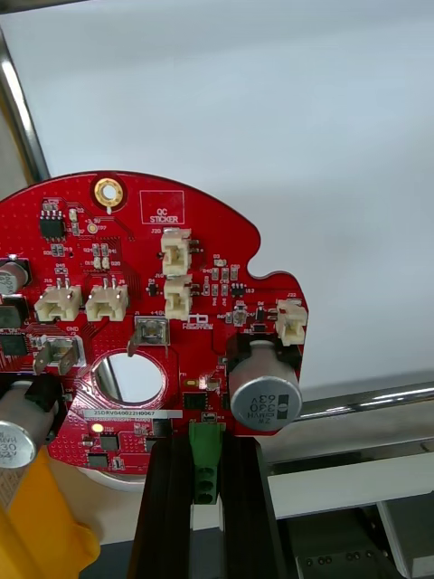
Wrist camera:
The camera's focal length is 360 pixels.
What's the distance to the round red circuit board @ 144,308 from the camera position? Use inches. 3.7 in
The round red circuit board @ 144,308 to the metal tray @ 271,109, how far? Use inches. 4.2 in
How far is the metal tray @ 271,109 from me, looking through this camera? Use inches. 5.9 in
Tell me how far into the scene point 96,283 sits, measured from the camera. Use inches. 3.6 in
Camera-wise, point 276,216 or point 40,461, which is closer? Point 276,216
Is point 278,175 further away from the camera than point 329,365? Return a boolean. False
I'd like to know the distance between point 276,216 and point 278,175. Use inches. 0.7 in
